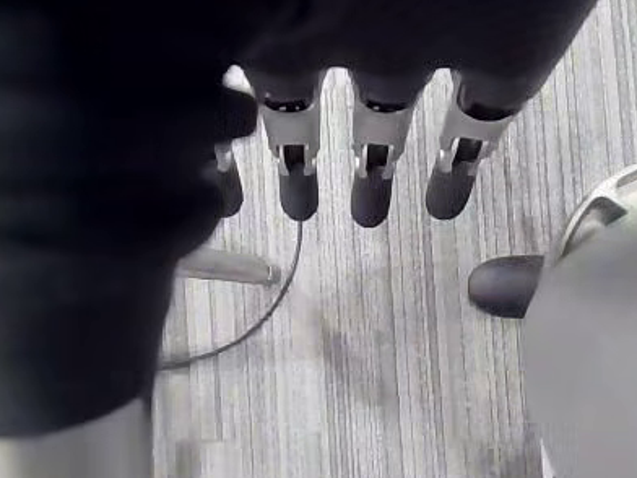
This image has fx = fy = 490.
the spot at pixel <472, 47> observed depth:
0.083 metres
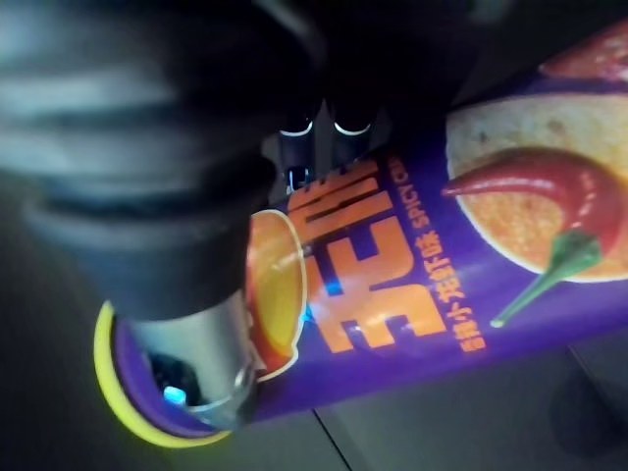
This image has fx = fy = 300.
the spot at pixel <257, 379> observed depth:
0.091 metres
